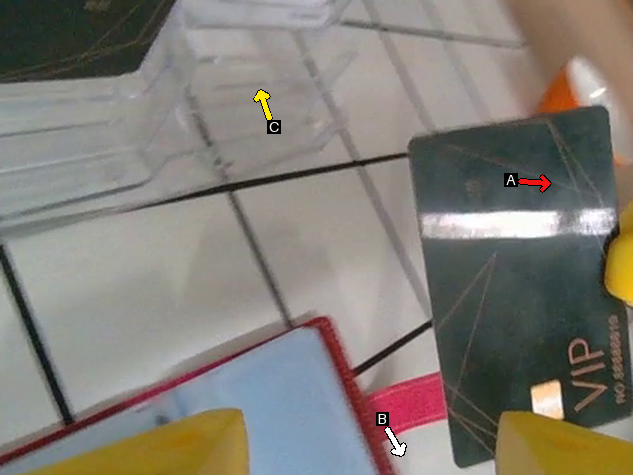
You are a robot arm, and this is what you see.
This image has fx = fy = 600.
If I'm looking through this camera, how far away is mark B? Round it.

Somewhere near 11 in.

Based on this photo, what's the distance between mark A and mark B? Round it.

7 in or so.

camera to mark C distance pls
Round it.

12 in from the camera.

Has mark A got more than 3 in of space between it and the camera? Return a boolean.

true

